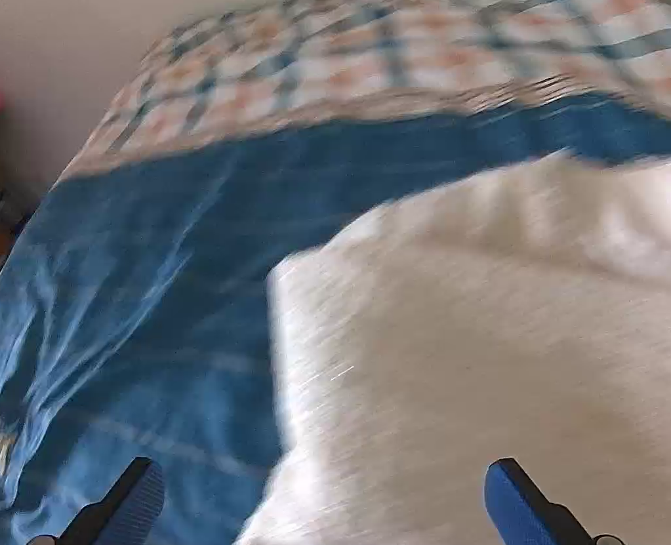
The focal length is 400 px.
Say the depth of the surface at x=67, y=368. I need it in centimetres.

The camera is 29.5 centimetres from the surface at x=67, y=368.

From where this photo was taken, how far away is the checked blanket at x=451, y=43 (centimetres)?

That's 41.4 centimetres.

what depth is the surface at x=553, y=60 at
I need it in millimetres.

It's about 352 millimetres away.

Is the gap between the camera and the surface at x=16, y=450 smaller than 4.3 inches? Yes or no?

no

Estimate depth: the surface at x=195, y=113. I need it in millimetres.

About 496 millimetres from the camera.

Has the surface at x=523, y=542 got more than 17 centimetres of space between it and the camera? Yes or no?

no

